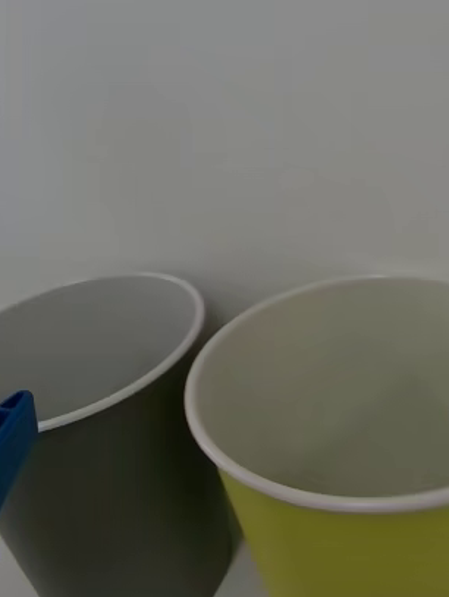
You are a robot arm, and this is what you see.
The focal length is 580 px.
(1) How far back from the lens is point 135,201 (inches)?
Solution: 19.8 in
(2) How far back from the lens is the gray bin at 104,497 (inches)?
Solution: 14.8 in
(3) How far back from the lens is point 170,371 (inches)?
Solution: 14.5 in
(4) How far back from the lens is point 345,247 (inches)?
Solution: 16.5 in
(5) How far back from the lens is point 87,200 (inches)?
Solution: 20.9 in
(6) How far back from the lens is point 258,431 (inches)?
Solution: 15.4 in
